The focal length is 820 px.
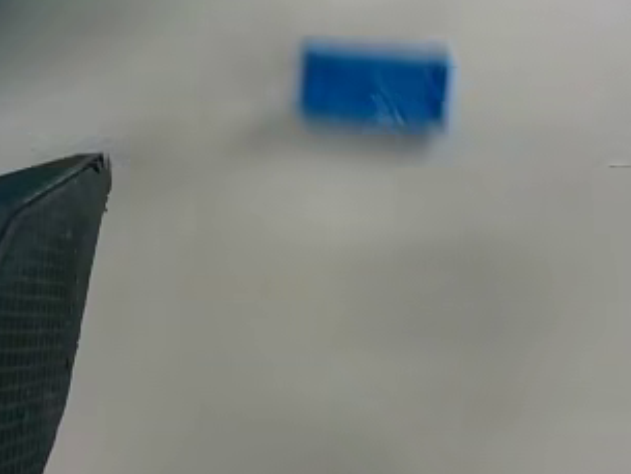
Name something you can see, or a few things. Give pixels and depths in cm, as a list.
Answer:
- blue block (375,87): 17.9 cm

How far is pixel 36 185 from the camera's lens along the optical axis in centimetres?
8.4

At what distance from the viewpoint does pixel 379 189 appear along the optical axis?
172 millimetres

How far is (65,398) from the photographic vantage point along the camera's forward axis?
88 millimetres

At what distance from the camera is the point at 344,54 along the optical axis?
0.584ft

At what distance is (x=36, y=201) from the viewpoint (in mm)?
80

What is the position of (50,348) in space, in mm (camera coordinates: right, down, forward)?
(-26, 11, 83)

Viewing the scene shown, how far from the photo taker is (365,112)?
180 mm

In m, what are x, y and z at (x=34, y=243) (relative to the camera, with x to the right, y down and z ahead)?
(-0.027, 0.000, 0.079)

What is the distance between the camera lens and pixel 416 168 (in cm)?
17.6

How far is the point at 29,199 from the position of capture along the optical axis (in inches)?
3.14
